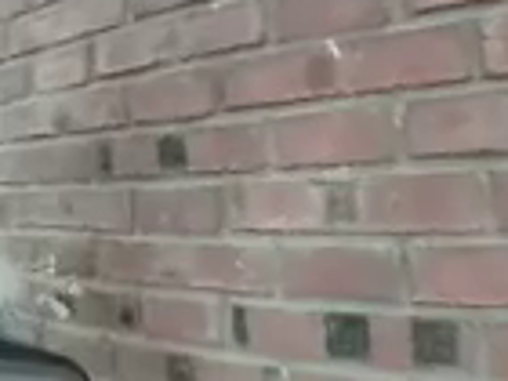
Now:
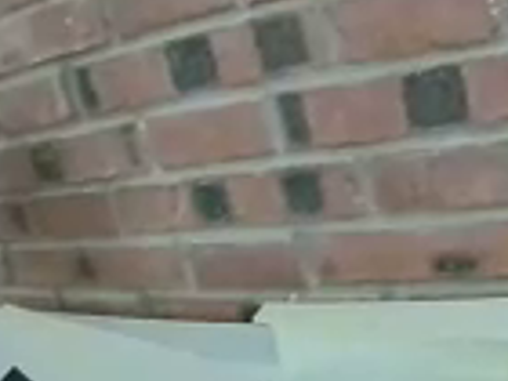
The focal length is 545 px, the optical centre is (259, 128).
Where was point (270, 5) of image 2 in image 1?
[432, 309]
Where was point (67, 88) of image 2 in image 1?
[220, 318]
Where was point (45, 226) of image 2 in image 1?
out of view
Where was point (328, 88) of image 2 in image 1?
out of view
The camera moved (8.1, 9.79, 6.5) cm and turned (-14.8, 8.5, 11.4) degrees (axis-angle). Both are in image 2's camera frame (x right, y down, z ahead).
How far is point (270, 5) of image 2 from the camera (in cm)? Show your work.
In image 1: (432, 309)
Lens distortion: too large to triangulate
Depth ~ 38.8 cm
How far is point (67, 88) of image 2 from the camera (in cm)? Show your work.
In image 1: (220, 318)
Lens distortion: too large to triangulate
Depth ~ 47.9 cm
